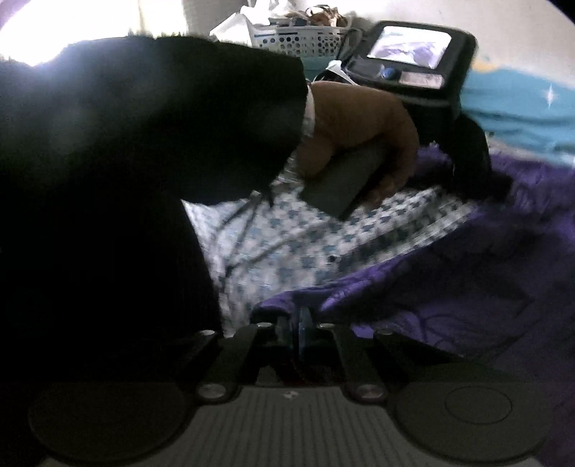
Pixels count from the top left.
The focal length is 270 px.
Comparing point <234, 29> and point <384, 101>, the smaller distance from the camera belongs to point <384, 101>.
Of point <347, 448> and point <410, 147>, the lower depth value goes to point <347, 448>.
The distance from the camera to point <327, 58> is 56.7 centimeters.
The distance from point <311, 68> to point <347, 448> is 71.2 centimeters.
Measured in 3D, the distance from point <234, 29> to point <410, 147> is 69.9 centimeters.
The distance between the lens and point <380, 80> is 12.6 centimeters.
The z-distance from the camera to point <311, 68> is 55.8 centimeters.
